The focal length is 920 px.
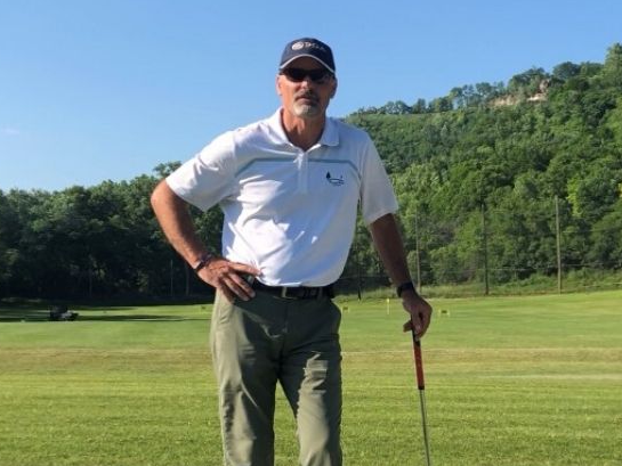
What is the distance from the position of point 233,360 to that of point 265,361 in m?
0.13

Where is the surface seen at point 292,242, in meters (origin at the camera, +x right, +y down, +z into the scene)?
(-0.07, 0.04, 3.69)

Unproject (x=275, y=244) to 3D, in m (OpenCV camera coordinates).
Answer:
(-0.14, 0.05, 3.71)

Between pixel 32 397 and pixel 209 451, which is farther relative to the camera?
pixel 32 397

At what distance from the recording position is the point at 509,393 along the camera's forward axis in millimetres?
13317

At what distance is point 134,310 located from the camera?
220 feet

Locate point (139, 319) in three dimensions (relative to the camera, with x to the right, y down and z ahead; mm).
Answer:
(-8444, 4341, 46567)

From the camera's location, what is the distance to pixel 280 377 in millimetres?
3794

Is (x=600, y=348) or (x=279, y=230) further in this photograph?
(x=600, y=348)

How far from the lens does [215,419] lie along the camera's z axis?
410 inches

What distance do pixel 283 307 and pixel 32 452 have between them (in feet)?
17.5

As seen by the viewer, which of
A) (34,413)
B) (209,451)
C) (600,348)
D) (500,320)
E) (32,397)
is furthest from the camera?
(500,320)

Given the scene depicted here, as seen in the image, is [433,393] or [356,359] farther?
[356,359]

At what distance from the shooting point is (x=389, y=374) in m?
18.7

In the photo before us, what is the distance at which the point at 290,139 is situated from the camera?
3.77 metres

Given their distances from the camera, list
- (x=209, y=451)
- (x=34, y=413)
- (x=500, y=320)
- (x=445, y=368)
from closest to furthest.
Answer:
(x=209, y=451), (x=34, y=413), (x=445, y=368), (x=500, y=320)

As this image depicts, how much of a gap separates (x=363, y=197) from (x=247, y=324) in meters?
0.75

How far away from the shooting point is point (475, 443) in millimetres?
8550

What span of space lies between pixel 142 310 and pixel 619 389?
54559mm

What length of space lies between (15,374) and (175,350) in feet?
21.6

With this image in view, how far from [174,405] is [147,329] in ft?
80.0

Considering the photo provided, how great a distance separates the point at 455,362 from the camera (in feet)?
71.8

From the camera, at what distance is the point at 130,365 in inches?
901
